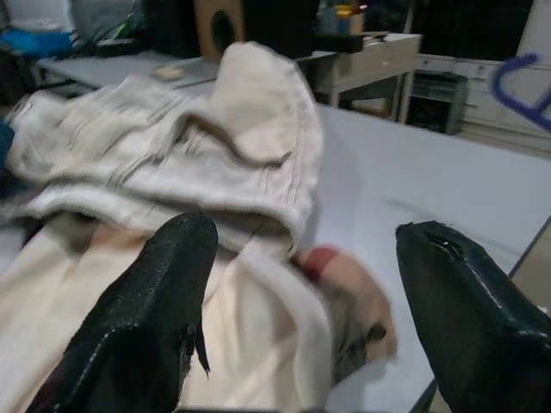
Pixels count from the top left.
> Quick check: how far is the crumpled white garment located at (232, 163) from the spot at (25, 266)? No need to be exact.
Roughly 0.16 metres
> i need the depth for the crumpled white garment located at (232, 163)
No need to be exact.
Roughly 0.30 metres
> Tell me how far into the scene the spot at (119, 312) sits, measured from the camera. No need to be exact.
Roughly 0.06 metres
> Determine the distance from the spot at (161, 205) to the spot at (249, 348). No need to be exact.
Roughly 0.13 metres
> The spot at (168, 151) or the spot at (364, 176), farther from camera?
The spot at (364, 176)
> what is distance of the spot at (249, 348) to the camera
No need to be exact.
Roughly 0.16 metres
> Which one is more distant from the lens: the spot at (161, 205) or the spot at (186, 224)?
The spot at (161, 205)
